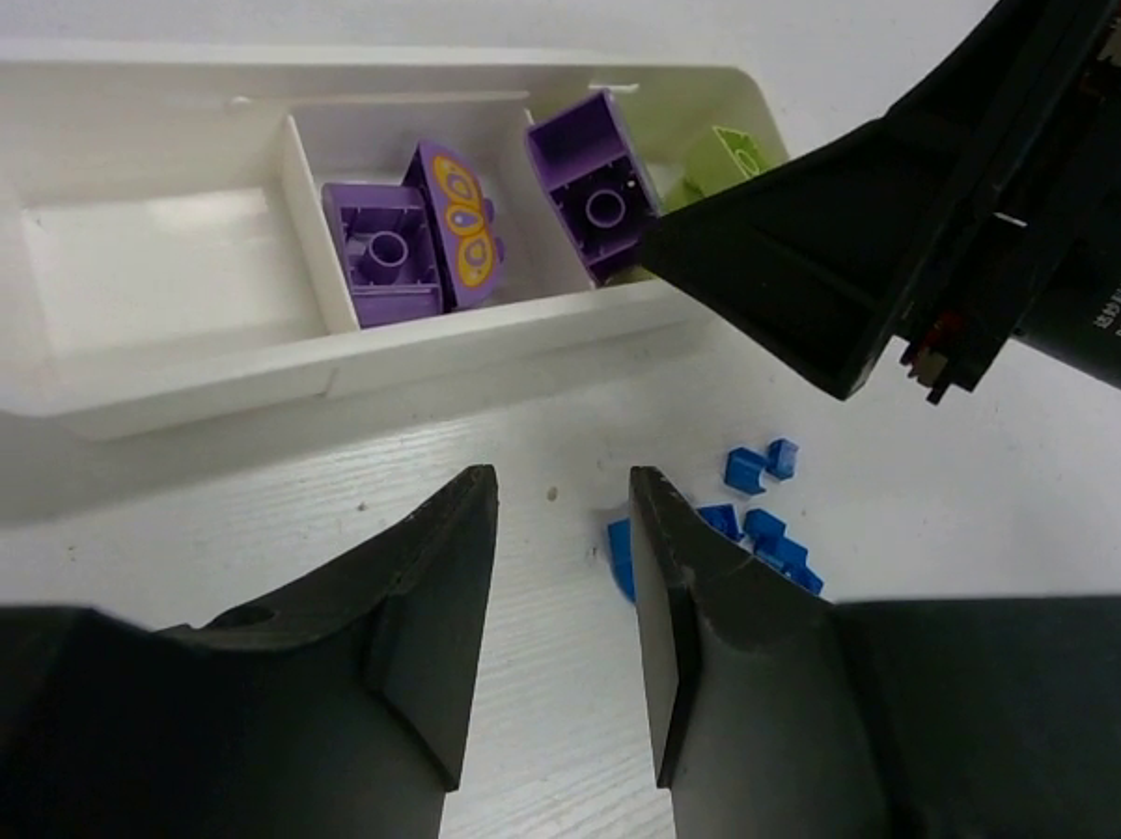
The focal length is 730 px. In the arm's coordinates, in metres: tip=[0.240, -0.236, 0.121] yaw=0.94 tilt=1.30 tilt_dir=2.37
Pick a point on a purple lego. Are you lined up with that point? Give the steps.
Purple lego: at (594, 181)
Going straight down, the gripper lands at: (431, 565)
Gap right in the picture: about 0.027 m
Gap up in the picture: about 0.117 m
Picture right, in the arm's axes = (cos(yaw), sin(yaw)) = (cos(0.94), sin(0.94)) = (0.590, 0.808)
Picture up, in the arm's axes = (-sin(yaw), cos(yaw)) = (-0.808, 0.590)
Move = gap right * picture right + gap up * picture up = 0.027 * (0.590, 0.808) + 0.117 * (-0.808, 0.590) = (-0.079, 0.091) m
Goal = tip + move = (0.240, -0.236) + (-0.079, 0.091) = (0.161, -0.145) m
Length of the move = sqrt((-0.079)^2 + 0.091^2) = 0.121 m
Lined up (within 0.02 m)? 0.121 >= 0.02, so no
